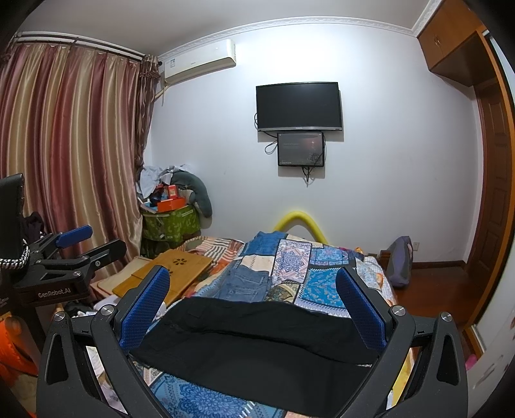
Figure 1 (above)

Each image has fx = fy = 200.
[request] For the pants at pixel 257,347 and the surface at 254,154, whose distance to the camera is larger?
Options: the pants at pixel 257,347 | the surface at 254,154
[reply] the surface at 254,154
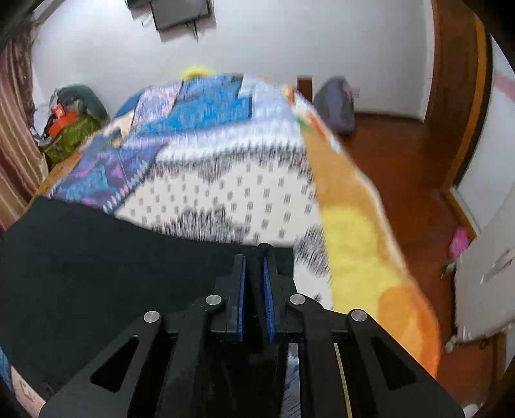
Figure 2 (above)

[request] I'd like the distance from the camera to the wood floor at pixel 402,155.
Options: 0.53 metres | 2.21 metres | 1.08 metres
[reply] 1.08 metres
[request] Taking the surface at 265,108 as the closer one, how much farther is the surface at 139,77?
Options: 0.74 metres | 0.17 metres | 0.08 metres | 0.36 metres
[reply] 0.74 metres
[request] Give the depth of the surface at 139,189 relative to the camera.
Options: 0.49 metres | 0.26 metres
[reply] 0.26 metres
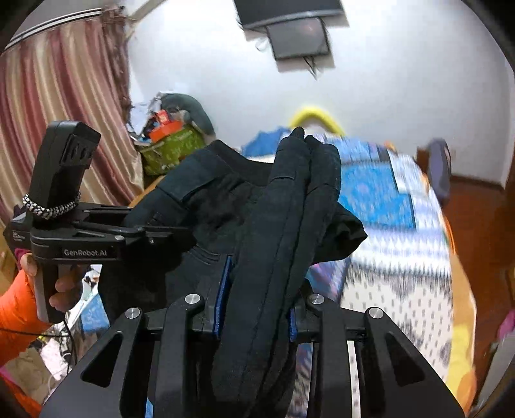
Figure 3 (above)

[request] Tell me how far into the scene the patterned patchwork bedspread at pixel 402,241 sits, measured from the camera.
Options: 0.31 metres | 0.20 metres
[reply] 0.31 metres
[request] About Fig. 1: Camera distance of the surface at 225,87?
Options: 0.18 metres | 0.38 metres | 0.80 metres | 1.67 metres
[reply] 1.67 metres
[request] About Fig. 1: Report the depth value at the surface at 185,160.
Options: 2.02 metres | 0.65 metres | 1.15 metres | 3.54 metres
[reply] 2.02 metres
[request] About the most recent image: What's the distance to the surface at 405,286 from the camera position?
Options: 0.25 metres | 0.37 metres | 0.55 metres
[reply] 0.25 metres
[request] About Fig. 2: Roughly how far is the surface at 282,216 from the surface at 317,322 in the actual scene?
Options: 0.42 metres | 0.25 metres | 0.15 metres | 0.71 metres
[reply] 0.15 metres
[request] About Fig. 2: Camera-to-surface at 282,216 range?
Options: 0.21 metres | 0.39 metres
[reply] 0.21 metres
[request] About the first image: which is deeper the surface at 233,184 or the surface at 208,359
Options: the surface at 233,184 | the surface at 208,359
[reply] the surface at 233,184
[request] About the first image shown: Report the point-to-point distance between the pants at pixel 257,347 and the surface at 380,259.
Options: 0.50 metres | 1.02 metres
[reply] 1.02 metres
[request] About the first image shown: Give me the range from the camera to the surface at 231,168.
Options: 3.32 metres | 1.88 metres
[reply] 1.88 metres
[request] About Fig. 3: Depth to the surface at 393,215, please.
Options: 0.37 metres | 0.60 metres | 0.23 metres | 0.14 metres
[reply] 0.37 metres
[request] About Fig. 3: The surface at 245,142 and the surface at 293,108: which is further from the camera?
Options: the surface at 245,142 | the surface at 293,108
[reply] the surface at 245,142
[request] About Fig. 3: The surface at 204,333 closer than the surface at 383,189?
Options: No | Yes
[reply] Yes
